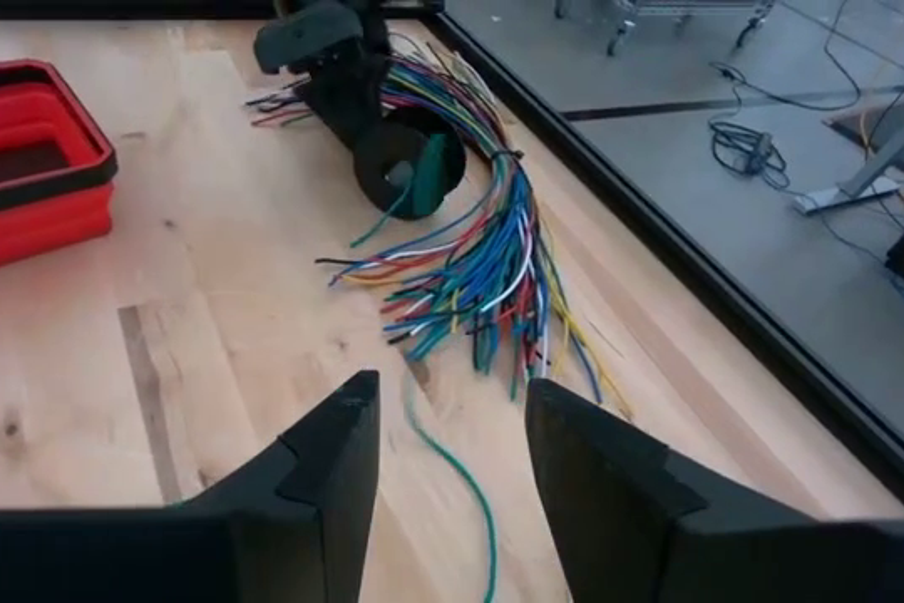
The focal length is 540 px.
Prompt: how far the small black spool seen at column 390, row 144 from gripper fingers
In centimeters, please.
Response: Approximately 27.0 cm.

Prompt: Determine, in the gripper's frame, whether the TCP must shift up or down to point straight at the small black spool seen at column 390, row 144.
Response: Up.

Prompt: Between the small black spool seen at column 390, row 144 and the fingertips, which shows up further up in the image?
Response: The small black spool seen at column 390, row 144.

